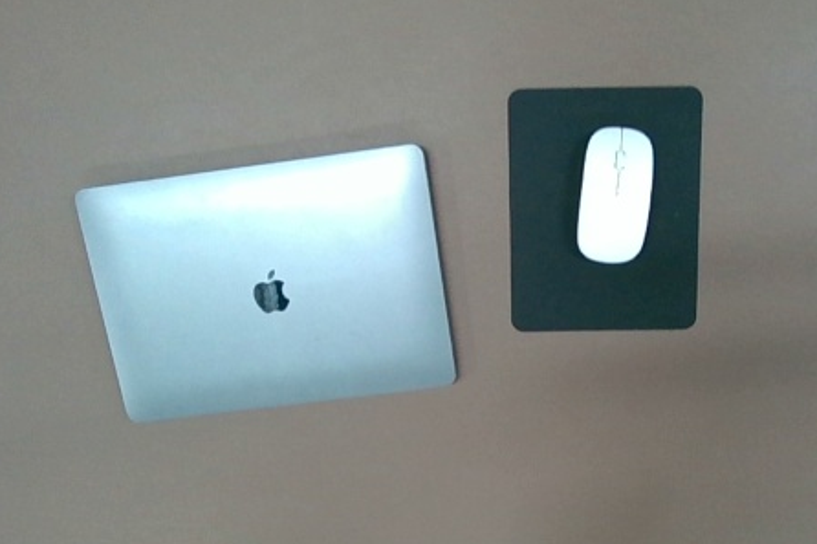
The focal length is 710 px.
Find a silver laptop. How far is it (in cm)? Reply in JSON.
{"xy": [261, 284], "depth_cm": 62.0}
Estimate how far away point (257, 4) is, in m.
0.587
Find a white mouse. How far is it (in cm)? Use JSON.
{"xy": [618, 156], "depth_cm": 58.7}
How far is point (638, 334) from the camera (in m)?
0.638
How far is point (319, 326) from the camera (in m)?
0.627
